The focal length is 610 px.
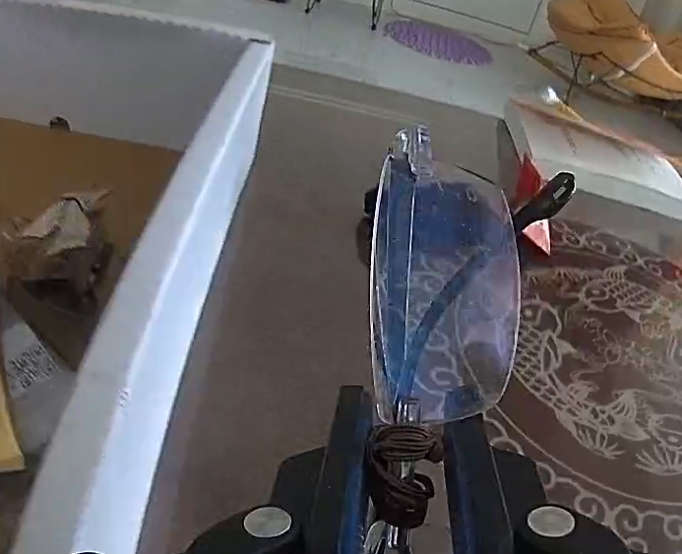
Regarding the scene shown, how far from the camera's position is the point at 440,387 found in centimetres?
10.7

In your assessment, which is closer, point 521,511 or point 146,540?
point 521,511

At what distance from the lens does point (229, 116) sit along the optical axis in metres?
0.295

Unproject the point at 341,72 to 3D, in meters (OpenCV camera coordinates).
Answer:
(-0.008, -0.694, 1.993)

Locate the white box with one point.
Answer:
(179, 277)

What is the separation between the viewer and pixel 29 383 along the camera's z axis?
0.237 meters

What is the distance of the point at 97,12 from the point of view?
1.218 ft

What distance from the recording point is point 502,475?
90 millimetres

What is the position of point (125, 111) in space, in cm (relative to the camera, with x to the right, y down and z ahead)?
(-15.7, -11.6, 40.7)

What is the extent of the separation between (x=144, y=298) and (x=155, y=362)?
0.032 m

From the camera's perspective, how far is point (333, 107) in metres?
0.572

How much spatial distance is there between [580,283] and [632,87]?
1916 mm

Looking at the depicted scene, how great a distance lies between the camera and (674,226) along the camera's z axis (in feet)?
1.841

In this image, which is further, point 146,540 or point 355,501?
point 146,540

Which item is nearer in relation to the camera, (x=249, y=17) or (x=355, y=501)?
(x=355, y=501)

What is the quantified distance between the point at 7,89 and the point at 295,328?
0.292m

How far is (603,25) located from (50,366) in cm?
213.3

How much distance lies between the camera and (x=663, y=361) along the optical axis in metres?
0.390
